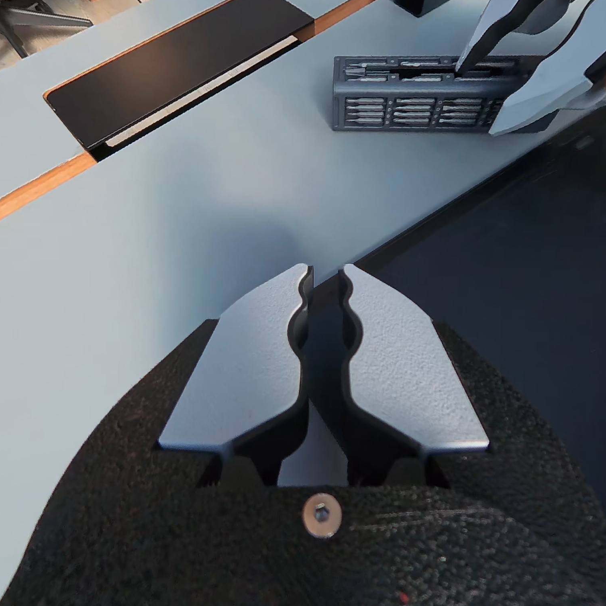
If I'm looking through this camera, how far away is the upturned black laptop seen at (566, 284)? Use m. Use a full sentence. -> Measured from the camera, the upturned black laptop seen at (566, 284) is 0.184 m away.
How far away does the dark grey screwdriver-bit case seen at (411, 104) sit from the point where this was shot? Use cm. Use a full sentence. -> The camera is separated from the dark grey screwdriver-bit case seen at (411, 104) by 23.3 cm.
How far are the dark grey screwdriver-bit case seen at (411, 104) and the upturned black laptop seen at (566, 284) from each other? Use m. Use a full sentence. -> In the real scene, the dark grey screwdriver-bit case seen at (411, 104) and the upturned black laptop seen at (566, 284) are separated by 0.166 m, point to point.
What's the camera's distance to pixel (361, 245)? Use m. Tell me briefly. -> From the lens, pixel (361, 245) is about 0.224 m away.
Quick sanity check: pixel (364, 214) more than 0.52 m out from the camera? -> No
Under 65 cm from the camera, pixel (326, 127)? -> Yes
